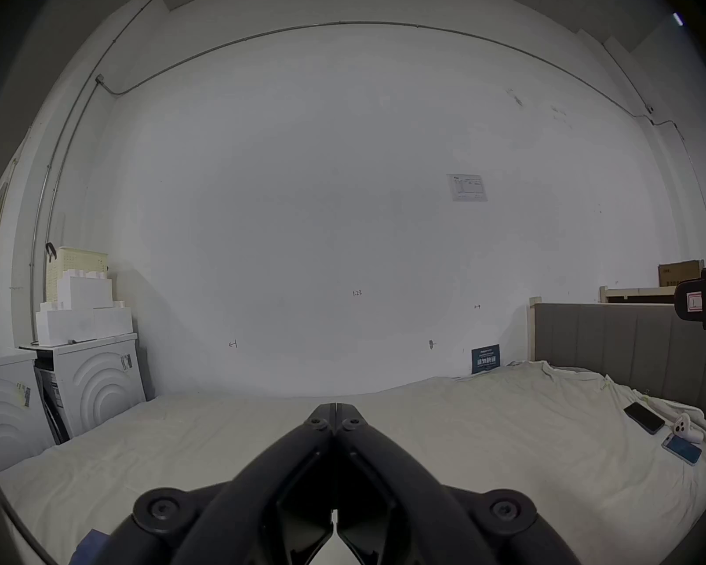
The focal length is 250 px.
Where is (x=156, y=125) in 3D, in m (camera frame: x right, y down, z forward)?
(-1.409, -1.199, 1.212)

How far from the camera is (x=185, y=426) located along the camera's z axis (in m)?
0.68

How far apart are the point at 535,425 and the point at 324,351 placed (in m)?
0.93

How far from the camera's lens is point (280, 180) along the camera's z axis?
1205 mm

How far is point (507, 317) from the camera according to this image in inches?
46.97

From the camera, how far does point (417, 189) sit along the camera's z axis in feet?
4.02

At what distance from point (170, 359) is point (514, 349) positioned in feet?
6.40

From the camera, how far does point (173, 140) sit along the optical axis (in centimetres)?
120.6

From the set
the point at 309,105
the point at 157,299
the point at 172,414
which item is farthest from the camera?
the point at 309,105

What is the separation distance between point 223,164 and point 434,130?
1.24m

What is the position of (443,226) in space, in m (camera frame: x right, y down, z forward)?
(0.468, -0.292, 1.216)

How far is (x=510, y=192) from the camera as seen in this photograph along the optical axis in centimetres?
124.8

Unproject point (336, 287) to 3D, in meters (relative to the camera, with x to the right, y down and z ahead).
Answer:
(-0.078, 0.025, 1.176)

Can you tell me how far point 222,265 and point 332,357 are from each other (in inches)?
28.95

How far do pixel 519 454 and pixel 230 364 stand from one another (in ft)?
4.15

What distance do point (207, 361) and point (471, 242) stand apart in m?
1.53

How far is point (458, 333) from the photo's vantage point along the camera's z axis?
3.867 ft

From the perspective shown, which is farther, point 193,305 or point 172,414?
point 193,305

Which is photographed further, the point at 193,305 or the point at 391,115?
the point at 391,115

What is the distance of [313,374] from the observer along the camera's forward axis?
3.735ft

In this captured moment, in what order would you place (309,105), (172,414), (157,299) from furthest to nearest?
(309,105), (157,299), (172,414)

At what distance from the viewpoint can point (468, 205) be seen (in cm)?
123.0

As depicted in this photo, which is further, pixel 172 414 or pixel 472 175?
pixel 472 175
